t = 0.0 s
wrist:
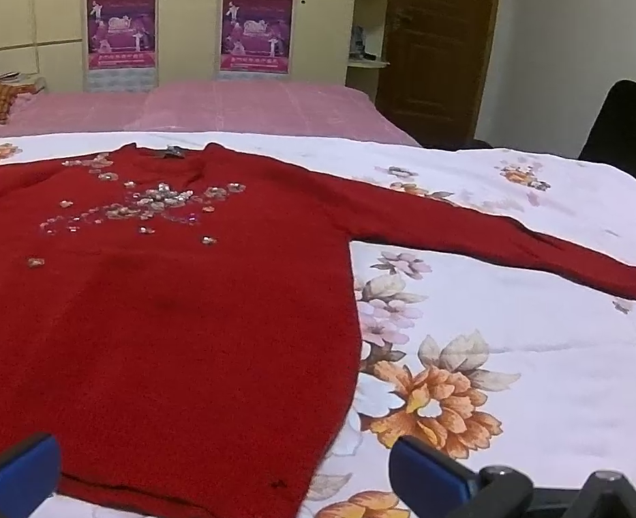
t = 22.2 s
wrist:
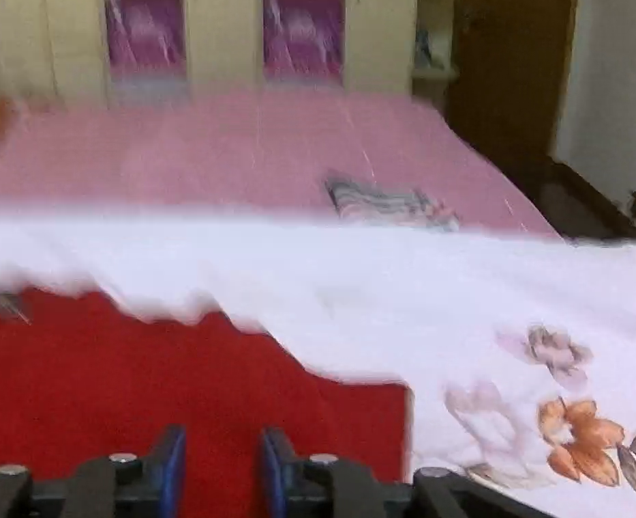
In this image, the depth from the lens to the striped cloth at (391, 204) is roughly 1.0 metres.
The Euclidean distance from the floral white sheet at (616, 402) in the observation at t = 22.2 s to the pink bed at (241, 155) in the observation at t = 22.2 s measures 1.1 metres.
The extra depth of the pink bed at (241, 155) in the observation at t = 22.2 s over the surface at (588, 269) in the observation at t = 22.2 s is 0.9 metres.
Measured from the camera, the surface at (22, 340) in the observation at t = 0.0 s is 0.3 metres away.
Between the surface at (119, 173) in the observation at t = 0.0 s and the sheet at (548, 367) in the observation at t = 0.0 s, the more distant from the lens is the surface at (119, 173) in the observation at t = 0.0 s.
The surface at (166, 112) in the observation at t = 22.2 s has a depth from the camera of 1.8 metres.
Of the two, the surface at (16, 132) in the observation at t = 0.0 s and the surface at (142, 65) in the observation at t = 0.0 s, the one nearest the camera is the surface at (16, 132) in the observation at t = 0.0 s.
